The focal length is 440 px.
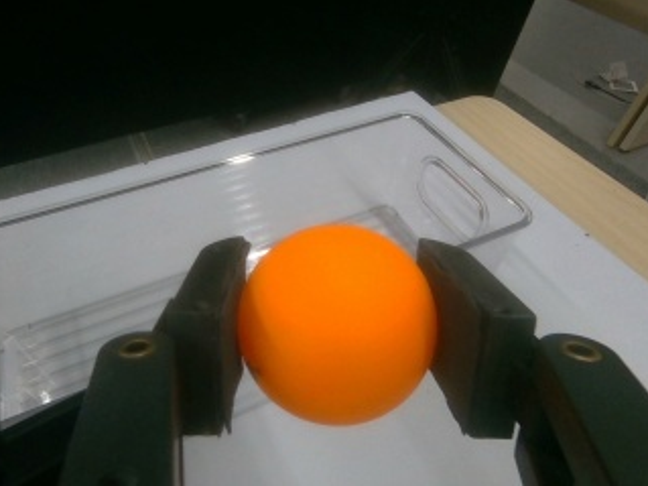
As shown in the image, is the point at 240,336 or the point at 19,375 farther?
the point at 19,375

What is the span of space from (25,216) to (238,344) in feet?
0.528

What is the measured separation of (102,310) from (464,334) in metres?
0.220

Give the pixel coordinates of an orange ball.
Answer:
(338, 322)

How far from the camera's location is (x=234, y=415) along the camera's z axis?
208 millimetres

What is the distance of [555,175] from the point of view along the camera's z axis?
37.6 cm

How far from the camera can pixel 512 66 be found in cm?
188.5

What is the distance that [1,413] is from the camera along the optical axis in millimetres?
196

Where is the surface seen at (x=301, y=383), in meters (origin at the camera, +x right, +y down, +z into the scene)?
(-0.004, 0.024, 0.075)

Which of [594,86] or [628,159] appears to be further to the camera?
[594,86]

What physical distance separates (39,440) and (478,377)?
66 millimetres

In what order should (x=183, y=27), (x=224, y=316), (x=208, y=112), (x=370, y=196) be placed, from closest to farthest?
(x=224, y=316), (x=370, y=196), (x=183, y=27), (x=208, y=112)

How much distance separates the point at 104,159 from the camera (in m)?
1.291

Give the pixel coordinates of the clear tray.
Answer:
(165, 216)

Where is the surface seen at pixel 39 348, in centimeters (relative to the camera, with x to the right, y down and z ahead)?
(-14.9, 5.6, 22.0)

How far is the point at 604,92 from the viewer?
69.48 inches

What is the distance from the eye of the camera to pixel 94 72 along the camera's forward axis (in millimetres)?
1068

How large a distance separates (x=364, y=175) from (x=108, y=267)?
15.8 centimetres

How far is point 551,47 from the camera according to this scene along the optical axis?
6.570 ft
